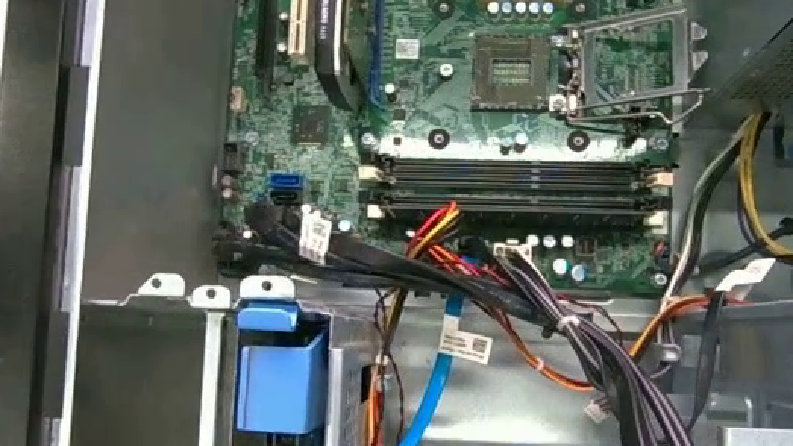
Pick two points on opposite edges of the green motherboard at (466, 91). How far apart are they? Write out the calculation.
Physical size ≈ 24.5 cm
Edge pixels: (233, 70), (680, 111)
Apparent size = √((680 - 233)² + (111 - 70)²) = 449 px
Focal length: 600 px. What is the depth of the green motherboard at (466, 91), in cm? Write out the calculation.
Distance from the camera = focal length × physical size / apparent size = 600 × 24.5 / 449 = 32.7 cm
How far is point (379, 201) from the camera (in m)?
0.313
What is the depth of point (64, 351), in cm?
17.9
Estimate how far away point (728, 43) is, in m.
0.270
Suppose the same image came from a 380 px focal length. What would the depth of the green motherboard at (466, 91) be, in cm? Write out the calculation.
Distance from the camera = focal length × physical size / apparent size = 380 × 24.5 / 449 = 20.7 cm
